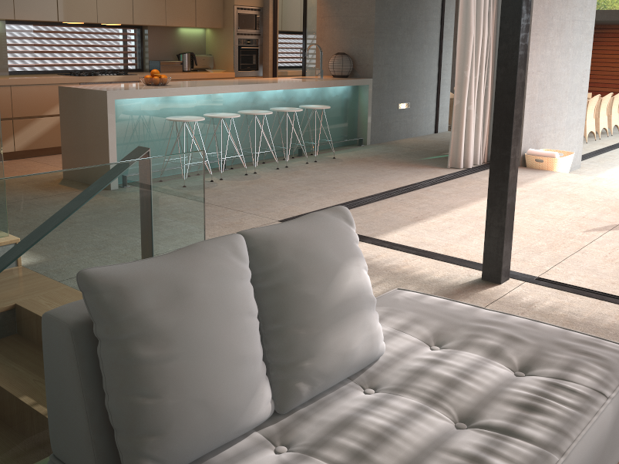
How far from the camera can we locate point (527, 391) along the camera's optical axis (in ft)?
6.50

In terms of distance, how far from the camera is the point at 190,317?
157 centimetres

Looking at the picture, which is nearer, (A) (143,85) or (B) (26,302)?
(B) (26,302)

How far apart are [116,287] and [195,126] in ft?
18.9

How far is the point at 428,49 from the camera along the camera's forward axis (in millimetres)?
9983

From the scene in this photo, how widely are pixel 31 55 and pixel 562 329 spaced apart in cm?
769

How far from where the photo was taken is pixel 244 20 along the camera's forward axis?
9804 millimetres

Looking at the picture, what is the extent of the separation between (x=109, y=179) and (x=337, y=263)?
0.78 metres

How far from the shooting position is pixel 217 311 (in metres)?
1.64

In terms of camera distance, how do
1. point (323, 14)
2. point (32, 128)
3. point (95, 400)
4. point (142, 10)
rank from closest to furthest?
1. point (95, 400)
2. point (32, 128)
3. point (142, 10)
4. point (323, 14)

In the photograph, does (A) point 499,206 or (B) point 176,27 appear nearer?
(A) point 499,206

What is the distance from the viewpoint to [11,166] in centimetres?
722

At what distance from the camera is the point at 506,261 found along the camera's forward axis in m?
4.01

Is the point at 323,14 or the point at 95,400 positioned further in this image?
the point at 323,14

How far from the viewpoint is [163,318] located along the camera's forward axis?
60.1 inches

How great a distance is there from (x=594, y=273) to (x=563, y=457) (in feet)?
9.41

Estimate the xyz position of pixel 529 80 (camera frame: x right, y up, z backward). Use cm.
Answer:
(255, 175, -773)

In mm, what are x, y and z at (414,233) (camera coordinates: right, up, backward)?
(783, -12, -5092)

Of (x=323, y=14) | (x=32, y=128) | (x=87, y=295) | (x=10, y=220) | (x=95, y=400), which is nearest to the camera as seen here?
(x=87, y=295)

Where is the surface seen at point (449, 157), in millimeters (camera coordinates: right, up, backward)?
(1577, 836, -7586)

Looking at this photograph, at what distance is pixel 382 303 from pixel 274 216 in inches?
113

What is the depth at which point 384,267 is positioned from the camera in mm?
4266

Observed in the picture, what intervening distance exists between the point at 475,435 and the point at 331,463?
15.3 inches
